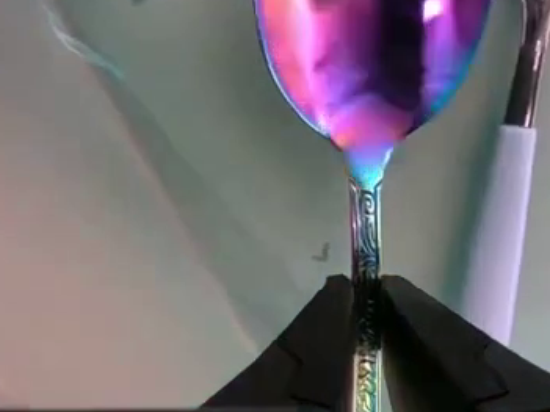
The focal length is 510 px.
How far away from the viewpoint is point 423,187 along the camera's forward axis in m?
0.116

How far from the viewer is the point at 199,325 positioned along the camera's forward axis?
145mm

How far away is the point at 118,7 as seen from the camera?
0.364ft

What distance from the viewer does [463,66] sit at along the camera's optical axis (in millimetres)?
89

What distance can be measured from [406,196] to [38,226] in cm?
9.4

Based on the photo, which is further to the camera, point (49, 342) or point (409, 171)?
point (49, 342)

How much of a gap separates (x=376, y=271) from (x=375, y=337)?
0.014m

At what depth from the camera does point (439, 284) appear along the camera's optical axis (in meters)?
0.127

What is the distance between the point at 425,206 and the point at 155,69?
68 millimetres

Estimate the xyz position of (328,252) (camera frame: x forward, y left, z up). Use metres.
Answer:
(0.128, -0.014, -0.012)

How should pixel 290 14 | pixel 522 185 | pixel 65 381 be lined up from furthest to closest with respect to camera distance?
pixel 65 381
pixel 522 185
pixel 290 14

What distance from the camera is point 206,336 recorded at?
14.6cm

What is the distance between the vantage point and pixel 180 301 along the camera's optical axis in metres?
0.142

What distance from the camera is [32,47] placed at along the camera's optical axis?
0.118 m

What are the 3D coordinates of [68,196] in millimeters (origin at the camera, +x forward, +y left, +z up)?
(133, 51, 2)

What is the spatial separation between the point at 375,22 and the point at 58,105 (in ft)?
0.250

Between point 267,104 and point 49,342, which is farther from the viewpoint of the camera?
point 49,342

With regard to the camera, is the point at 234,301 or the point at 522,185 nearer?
the point at 522,185

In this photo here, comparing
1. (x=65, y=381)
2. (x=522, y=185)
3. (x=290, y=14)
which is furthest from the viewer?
(x=65, y=381)

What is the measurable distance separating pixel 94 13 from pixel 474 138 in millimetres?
85

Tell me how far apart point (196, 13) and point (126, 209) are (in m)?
0.051

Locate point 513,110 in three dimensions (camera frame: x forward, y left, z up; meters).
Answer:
(0.106, -0.051, 0.021)

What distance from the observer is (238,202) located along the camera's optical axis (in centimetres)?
12.6
